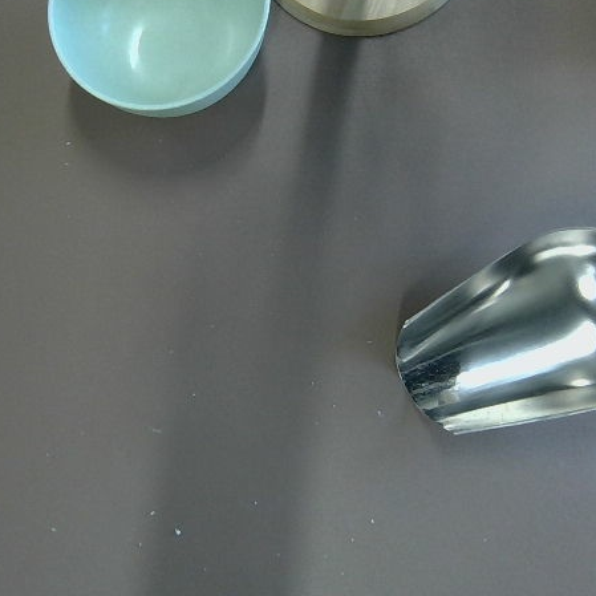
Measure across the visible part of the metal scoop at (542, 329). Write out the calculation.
Real size ~ 9.9 cm
Opposite edges: (528, 244), (558, 416)
Size in the image = sqrt((558 - 528)**2 + (416 - 244)**2) = 175 px
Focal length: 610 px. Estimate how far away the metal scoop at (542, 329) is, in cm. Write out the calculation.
Distance = focal length * real size / size in the image = 610 * 9.9 / 175 = 34.5 cm
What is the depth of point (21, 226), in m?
0.415
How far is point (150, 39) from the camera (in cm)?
41.3
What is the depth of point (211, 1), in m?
0.406
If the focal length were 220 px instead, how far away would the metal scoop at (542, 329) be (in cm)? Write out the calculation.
Distance = focal length * real size / size in the image = 220 * 9.9 / 175 = 12.4 cm
